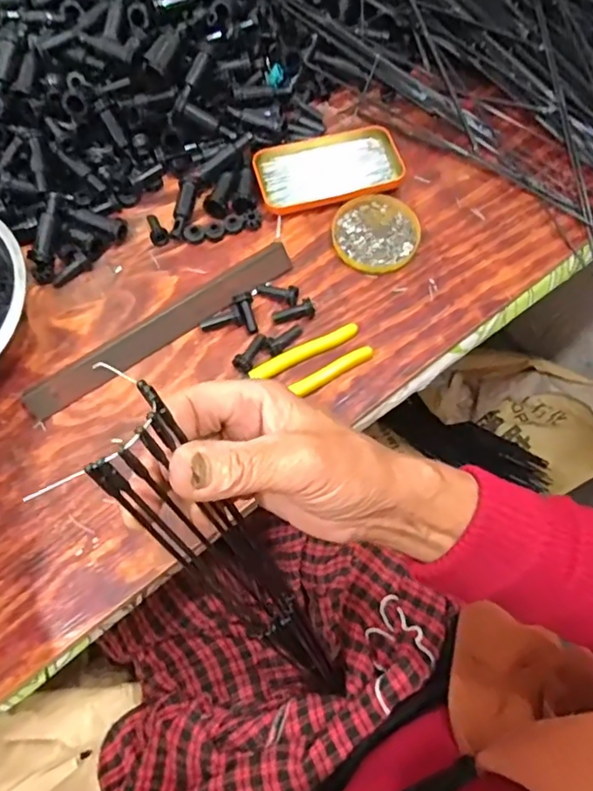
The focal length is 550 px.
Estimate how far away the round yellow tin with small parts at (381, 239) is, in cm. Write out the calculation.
Opposite edges: (330, 233), (421, 233)
Physical size ≈ 8.8 cm
Size in pixels = 421 - 330 = 91 px
Distance from the camera = focal length · physical size / size in pixels = 550 · 8.8 / 91 = 53.2 cm
